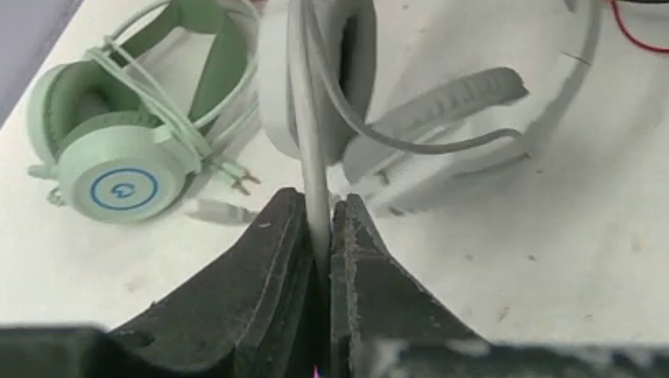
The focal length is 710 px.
- Please report the distance between the lens and the point at 235,364. In cm, please. Digits only.
= 6.4
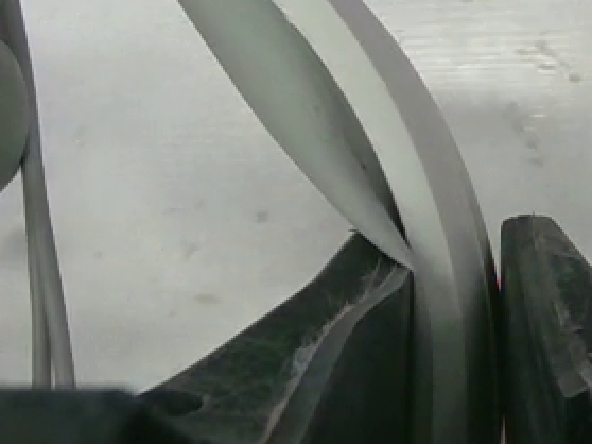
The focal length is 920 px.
- Please report the distance between the lens and the point at 289,334. In cm, please. Digits only.
= 9.4
